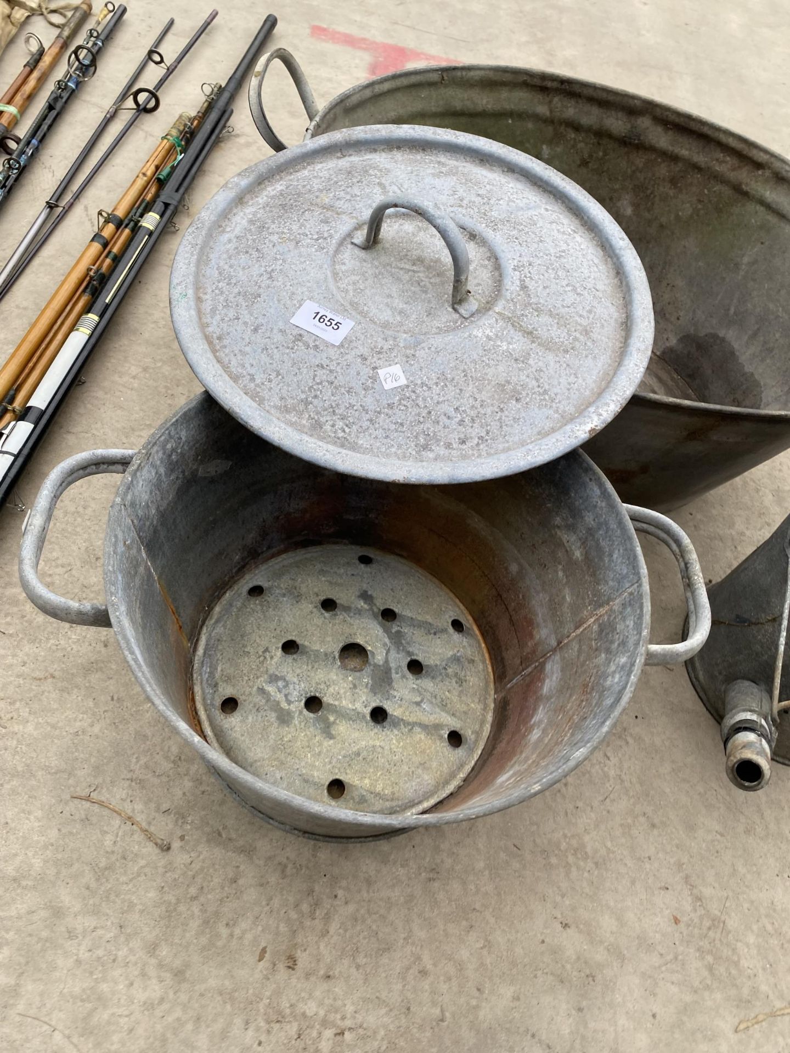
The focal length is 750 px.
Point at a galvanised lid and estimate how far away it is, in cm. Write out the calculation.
Pixel: (411, 306)
Opposite edges: (175, 277), (651, 332)
Span in pixels = sqrt((651 - 175)**2 + (332 - 277)**2) = 479 px
Actual span ~ 34.5 cm
Depth = focal length * actual span / span in pixels = 750 * 34.5 / 479 = 54.0 cm
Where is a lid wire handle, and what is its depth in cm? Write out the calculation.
Pixel: (447, 237)
Opposite edges: (379, 201), (476, 303)
Span in pixels = sqrt((476 - 379)**2 + (303 - 201)**2) = 141 px
Actual span ~ 9.4 cm
Depth = focal length * actual span / span in pixels = 750 * 9.4 / 141 = 50.0 cm
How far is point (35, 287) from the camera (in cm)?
94.4
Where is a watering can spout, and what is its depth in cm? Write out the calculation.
Pixel: (748, 735)
Opposite edges: (745, 680), (750, 790)
Span in pixels = sqrt((750 - 745)**2 + (790 - 680)**2) = 110 px
Actual span ~ 9.7 cm
Depth = focal length * actual span / span in pixels = 750 * 9.7 / 110 = 66.1 cm
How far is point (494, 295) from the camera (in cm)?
55.2
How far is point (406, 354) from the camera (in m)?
0.527
